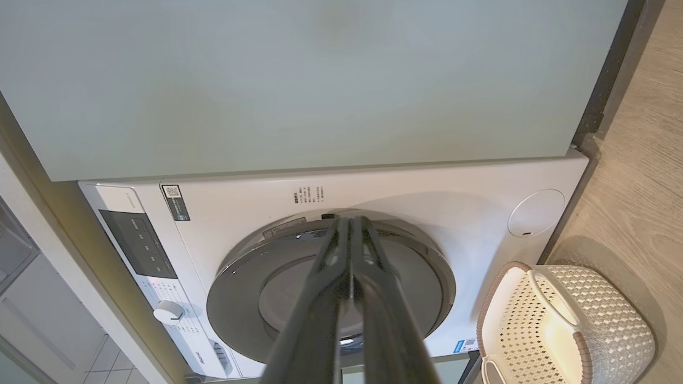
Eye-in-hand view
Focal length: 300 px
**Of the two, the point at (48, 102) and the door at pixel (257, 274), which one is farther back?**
the door at pixel (257, 274)

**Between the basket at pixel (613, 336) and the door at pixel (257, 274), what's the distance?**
536 millimeters

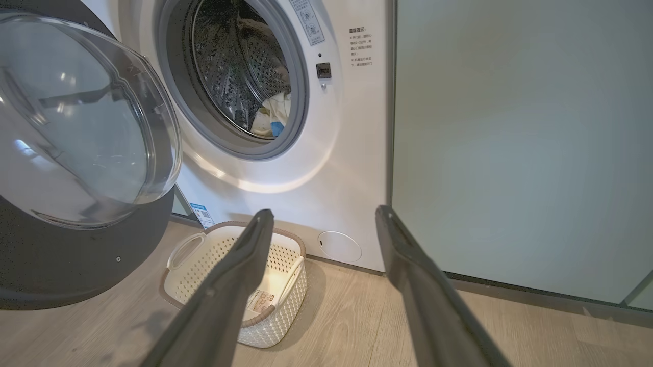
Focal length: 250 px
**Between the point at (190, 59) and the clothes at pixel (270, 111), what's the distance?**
192 millimeters

